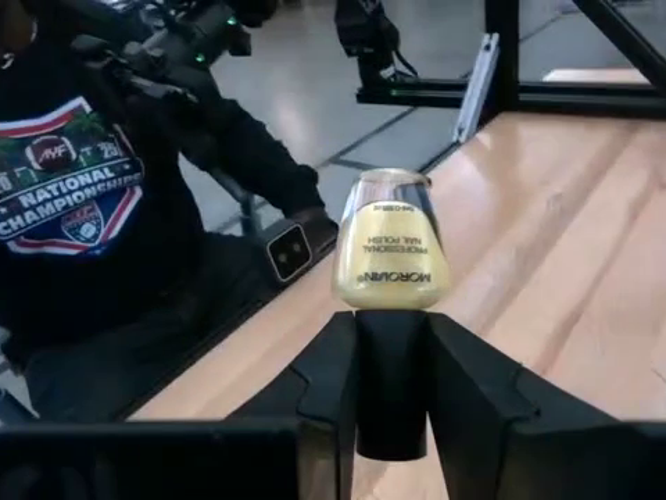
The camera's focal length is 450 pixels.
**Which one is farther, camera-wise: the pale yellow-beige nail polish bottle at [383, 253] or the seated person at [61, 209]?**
That's the seated person.

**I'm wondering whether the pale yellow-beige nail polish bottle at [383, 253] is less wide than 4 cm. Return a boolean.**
True

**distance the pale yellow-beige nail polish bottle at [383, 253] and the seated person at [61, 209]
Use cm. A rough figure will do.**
approx 48 cm

